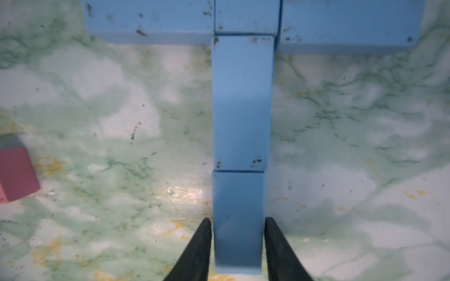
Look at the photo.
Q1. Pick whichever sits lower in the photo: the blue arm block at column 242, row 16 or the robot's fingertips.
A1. The robot's fingertips.

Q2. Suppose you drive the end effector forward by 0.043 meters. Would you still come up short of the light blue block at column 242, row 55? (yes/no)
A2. No.

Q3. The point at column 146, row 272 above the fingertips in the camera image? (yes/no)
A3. No.

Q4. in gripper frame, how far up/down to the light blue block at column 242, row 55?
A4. 8.7 centimeters up.

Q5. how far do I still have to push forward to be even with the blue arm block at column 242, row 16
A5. Roughly 2.5 centimeters.

